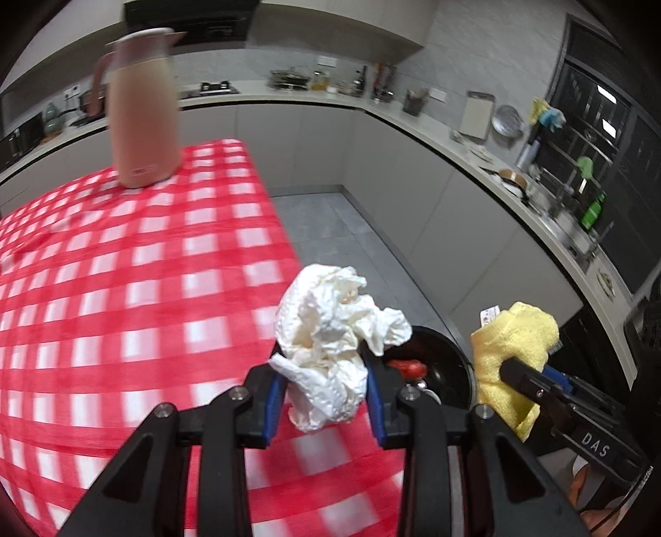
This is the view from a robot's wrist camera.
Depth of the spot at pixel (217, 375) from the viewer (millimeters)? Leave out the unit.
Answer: 169
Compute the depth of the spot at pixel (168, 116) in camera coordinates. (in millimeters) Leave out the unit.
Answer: 261
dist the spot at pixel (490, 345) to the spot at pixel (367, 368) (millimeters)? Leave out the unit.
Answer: 103
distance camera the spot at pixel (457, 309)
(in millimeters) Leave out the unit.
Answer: 1214
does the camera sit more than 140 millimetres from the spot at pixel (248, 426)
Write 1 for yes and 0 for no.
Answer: 0
